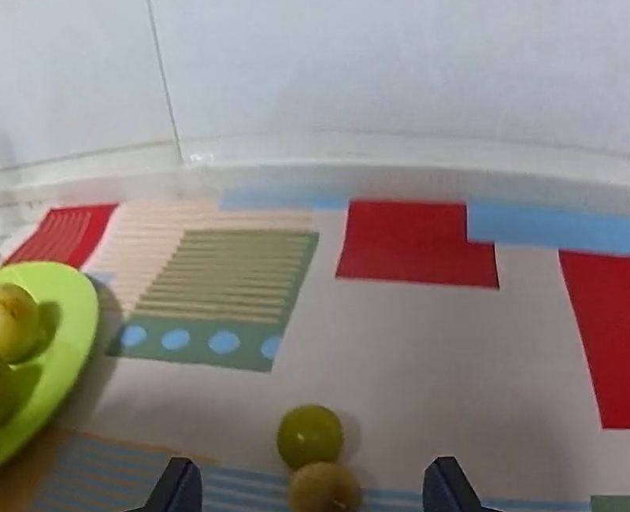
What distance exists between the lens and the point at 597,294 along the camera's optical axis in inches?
10.74

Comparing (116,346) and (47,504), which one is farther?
(116,346)

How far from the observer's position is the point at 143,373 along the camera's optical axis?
253 millimetres

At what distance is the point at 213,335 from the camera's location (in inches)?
10.80

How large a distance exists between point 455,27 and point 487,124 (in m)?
0.077

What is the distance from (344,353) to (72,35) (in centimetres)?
34.9

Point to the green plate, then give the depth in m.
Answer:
(69, 330), 0.268 m

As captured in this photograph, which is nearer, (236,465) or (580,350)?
(236,465)

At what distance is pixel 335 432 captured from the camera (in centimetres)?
18.7

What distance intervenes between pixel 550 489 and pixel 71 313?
11.28 inches

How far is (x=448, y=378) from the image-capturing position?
0.233 meters

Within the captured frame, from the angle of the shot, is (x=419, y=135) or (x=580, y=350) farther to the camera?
(x=419, y=135)

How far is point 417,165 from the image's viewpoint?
0.352 m

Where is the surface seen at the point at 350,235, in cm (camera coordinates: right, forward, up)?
(2.5, 34.2, 1.4)

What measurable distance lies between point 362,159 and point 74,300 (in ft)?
0.753

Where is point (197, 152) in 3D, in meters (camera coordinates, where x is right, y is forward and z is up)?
(-0.099, 0.400, 0.090)

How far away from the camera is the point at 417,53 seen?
321mm

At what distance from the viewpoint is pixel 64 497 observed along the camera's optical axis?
0.608 feet
